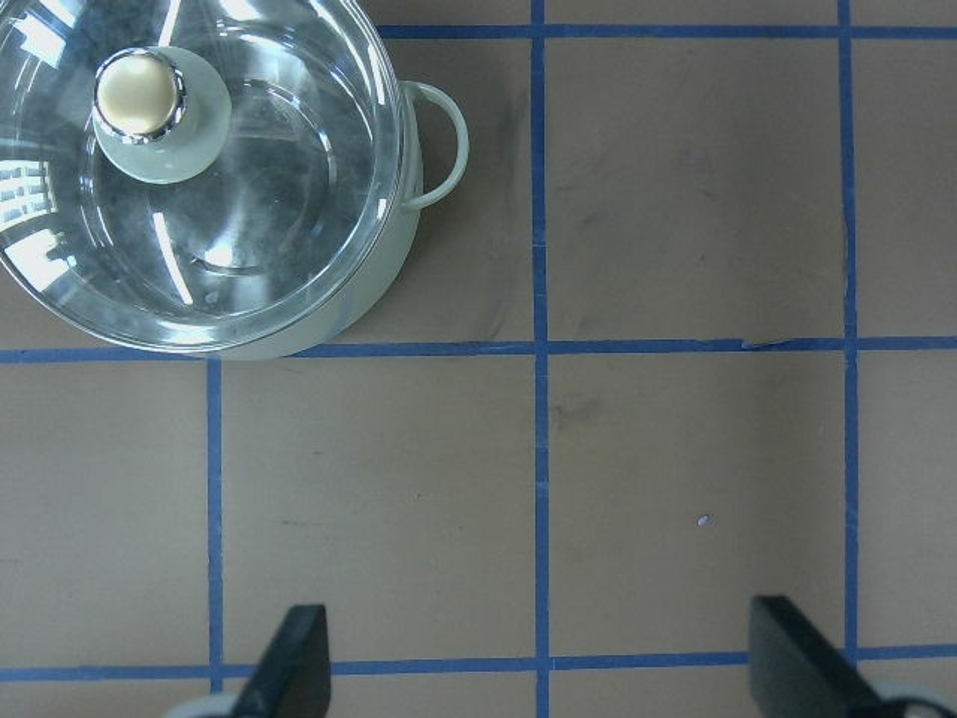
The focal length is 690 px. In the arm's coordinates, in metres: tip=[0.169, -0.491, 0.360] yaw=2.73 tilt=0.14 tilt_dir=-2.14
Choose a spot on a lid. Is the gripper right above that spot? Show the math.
Lid: pixel (184, 216)
Going straight down, the gripper lands at: (490, 458)
Offset right in the picture ≈ -0.190 m
Offset up in the picture ≈ 0.163 m
Picture right, in the arm's axes = (cos(yaw), sin(yaw)) = (cos(2.73), sin(2.73)) = (-0.916, 0.400)
Picture up, in the arm's axes = (-sin(yaw), cos(yaw)) = (-0.400, -0.916)
Move = offset right × picture right + offset up × picture up = -0.190 × (-0.916, 0.400) + 0.163 × (-0.400, -0.916) = (0.109, -0.225) m
New position = tip + move = (0.169, -0.491) + (0.109, -0.225) = (0.278, -0.716) m
Length of the move = √(0.109² + (-0.225)²) = 0.250 m
Lined up (within 0.02 m)? 0.250 ≥ 0.02, so no
